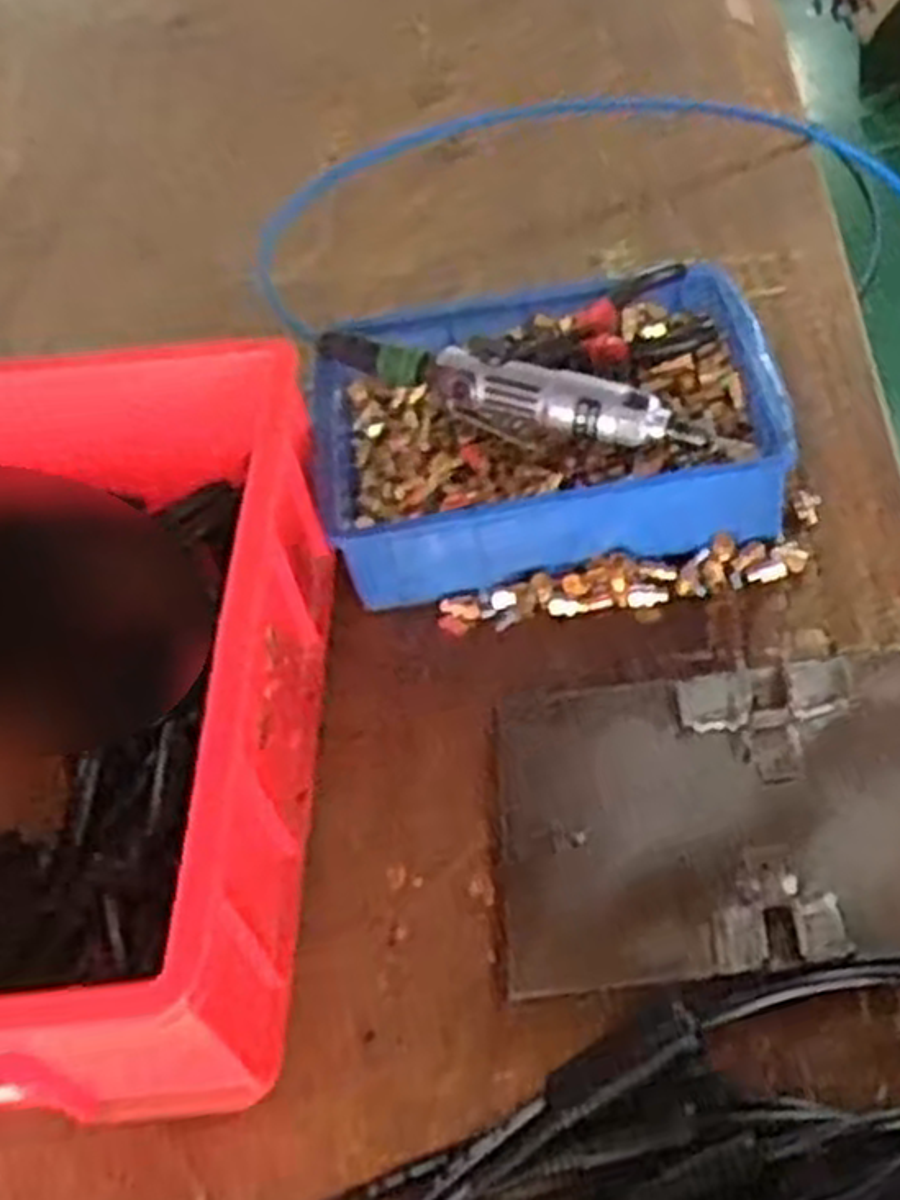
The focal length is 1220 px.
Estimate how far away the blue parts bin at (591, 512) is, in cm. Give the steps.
Edges: (314, 484), (789, 393)
Actual size ≈ 32.3 cm
Apparent size = √((789 - 314)² + (484 - 393)²) = 484 px
Distance from the camera = focal length · actual size / apparent size = 1220 · 32.3 / 484 = 81.4 cm
